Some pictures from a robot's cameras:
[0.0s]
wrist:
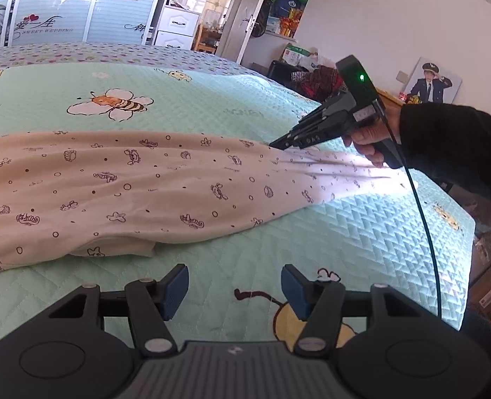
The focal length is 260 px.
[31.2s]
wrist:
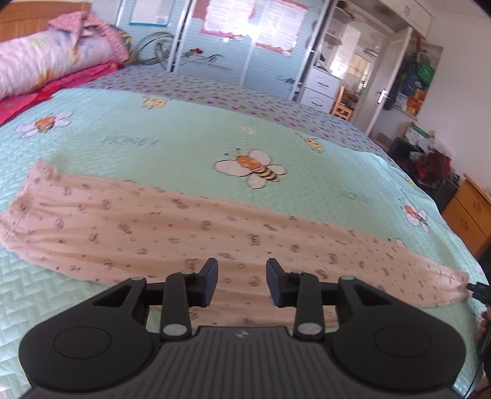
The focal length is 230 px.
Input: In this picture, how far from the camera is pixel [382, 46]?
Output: 205.5 centimetres
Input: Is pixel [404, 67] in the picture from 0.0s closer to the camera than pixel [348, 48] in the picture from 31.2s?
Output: Yes
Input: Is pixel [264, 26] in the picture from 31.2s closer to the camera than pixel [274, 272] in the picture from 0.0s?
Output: No
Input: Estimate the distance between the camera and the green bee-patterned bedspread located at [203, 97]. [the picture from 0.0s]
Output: 55.9 centimetres
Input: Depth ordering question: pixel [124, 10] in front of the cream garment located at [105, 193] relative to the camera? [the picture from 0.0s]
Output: No
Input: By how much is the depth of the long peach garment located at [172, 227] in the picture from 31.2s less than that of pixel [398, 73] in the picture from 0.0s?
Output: 131.8 centimetres
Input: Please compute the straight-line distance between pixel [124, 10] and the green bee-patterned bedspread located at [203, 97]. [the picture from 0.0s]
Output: 187.9 centimetres
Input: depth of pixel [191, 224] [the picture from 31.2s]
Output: 29.3 centimetres
